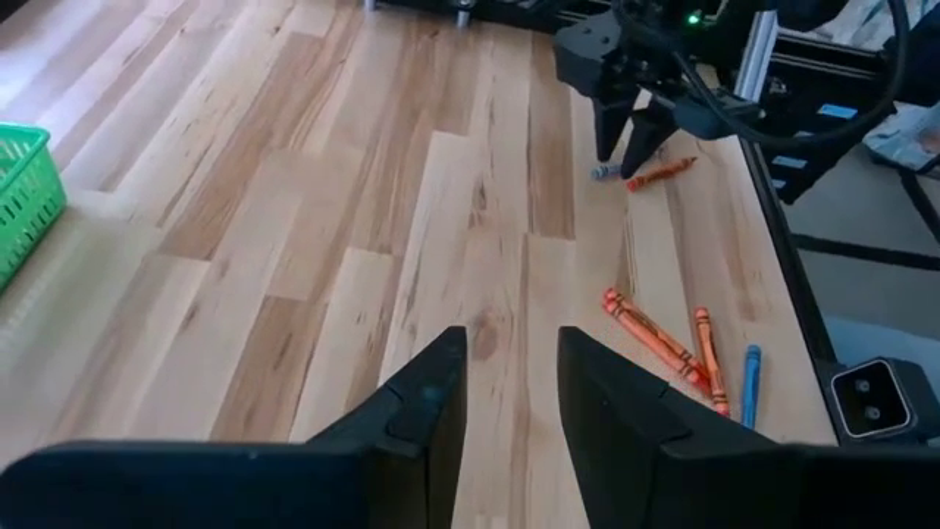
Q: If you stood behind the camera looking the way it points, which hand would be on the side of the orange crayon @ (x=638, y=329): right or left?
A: Right.
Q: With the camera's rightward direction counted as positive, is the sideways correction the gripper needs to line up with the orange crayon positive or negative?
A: Positive.
